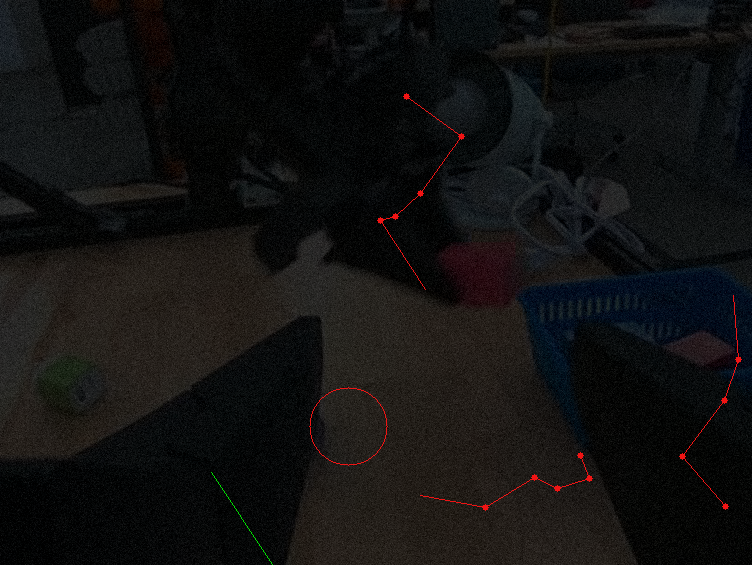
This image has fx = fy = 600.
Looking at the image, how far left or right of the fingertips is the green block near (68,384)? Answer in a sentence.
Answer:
It comes to 22.2 cm left.
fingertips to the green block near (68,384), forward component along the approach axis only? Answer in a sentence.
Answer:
That'd be 23.7 cm.
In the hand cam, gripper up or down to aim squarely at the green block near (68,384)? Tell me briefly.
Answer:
Should be down.
